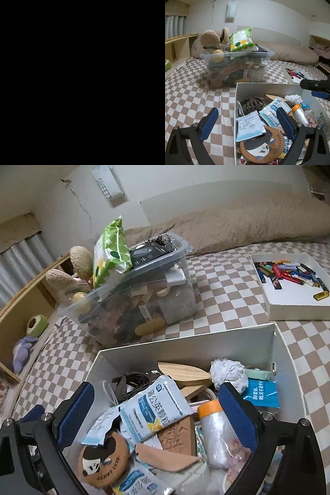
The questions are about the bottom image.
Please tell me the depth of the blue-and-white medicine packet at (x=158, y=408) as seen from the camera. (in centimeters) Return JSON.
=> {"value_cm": 18.5}
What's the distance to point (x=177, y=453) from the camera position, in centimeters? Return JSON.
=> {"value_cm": 13.9}
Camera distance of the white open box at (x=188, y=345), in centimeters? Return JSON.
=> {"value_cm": 23.2}
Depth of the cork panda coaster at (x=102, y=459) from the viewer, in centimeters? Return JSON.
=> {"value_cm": 14.3}
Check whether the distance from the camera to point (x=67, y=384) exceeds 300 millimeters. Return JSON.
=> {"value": true}
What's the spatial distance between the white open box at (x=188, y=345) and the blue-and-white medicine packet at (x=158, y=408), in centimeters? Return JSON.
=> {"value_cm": 10.2}
